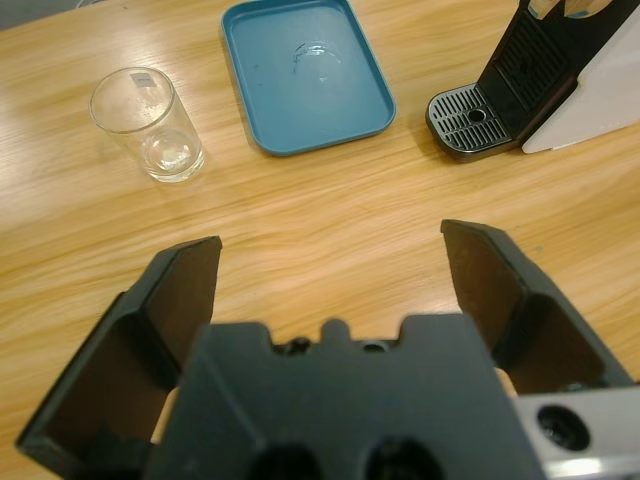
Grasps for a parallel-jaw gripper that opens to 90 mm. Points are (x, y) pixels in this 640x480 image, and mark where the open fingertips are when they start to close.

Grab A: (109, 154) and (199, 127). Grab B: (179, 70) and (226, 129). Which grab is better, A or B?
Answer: A

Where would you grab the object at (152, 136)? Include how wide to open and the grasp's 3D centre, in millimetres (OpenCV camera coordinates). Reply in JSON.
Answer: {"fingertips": [[105, 147], [190, 98]], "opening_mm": 90, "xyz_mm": [-167, -128, 277]}

